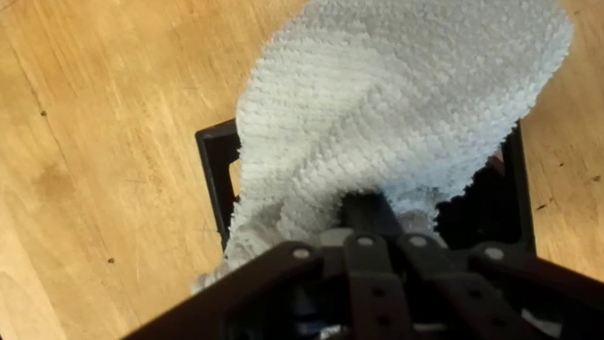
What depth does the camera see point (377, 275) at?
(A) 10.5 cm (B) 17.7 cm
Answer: A
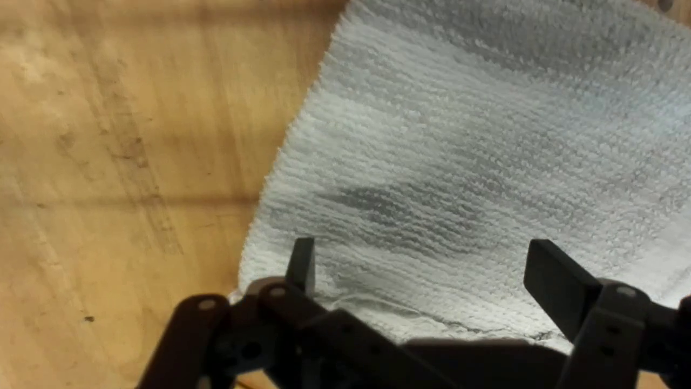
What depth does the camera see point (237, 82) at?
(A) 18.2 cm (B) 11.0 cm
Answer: A
